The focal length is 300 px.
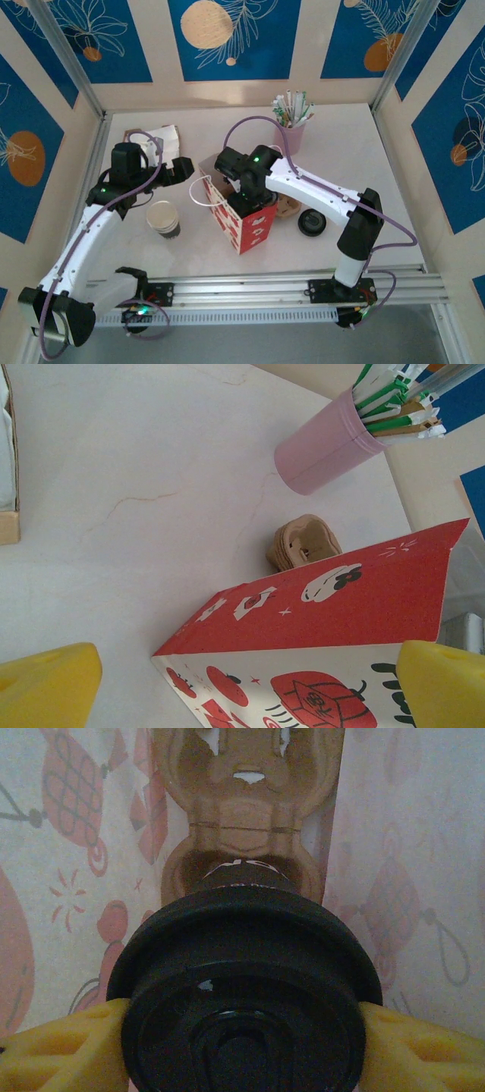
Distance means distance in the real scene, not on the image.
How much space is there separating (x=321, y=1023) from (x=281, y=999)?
0.013 m

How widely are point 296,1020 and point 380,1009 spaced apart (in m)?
0.027

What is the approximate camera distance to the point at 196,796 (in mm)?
181

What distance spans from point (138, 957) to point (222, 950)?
0.028 m

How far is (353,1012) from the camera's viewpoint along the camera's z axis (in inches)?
2.88

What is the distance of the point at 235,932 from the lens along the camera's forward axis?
0.251 ft

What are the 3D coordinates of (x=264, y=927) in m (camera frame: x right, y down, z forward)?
(0.006, 0.005, 0.079)

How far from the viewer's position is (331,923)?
8.1 cm

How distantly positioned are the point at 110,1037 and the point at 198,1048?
0.88 inches

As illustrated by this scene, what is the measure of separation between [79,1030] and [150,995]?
0.064ft

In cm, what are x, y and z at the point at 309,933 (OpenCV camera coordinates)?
(1.9, 0.7, 8.3)

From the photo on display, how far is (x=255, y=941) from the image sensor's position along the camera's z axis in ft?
0.242

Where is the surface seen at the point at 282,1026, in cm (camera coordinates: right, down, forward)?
(1.0, 2.9, 7.5)

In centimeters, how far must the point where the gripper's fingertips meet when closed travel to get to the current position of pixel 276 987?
2.8

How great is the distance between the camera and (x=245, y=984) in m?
0.071

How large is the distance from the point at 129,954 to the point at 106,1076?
30 millimetres

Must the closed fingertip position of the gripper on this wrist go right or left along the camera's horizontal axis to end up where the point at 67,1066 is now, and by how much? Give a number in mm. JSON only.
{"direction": "left", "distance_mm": 36}

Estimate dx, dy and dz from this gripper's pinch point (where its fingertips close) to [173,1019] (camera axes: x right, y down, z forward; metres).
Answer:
(-0.018, -0.006, -0.019)

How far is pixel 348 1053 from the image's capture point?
7.8 centimetres

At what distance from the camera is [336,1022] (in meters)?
0.075

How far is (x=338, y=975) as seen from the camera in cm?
7.7
